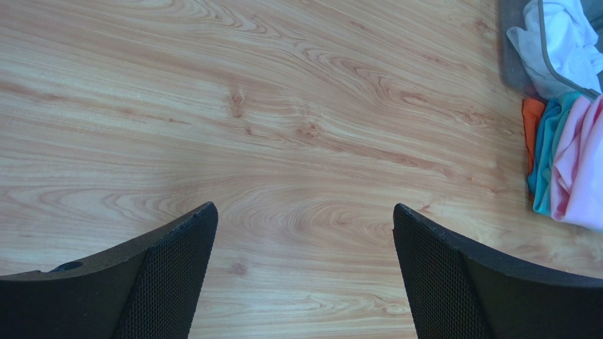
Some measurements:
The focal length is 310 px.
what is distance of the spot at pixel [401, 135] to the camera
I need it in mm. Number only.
420
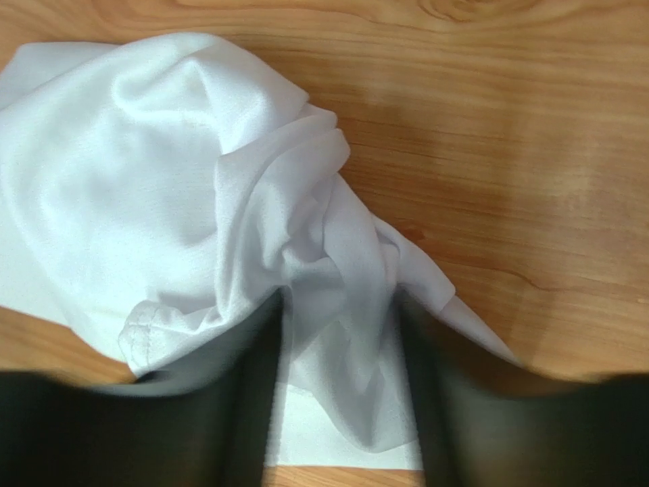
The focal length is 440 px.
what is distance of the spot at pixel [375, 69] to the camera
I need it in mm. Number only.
189
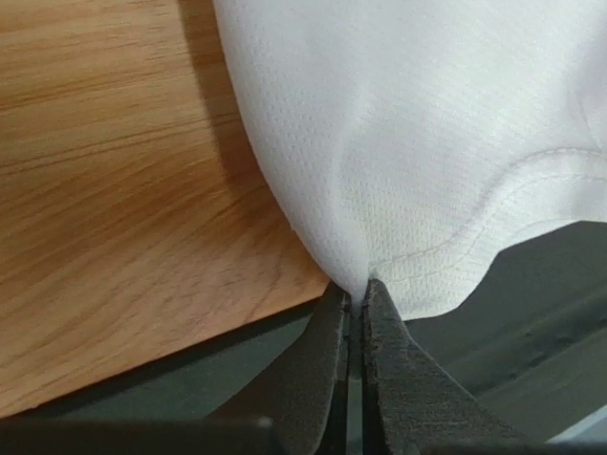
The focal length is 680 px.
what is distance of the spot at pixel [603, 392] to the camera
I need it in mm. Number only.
279
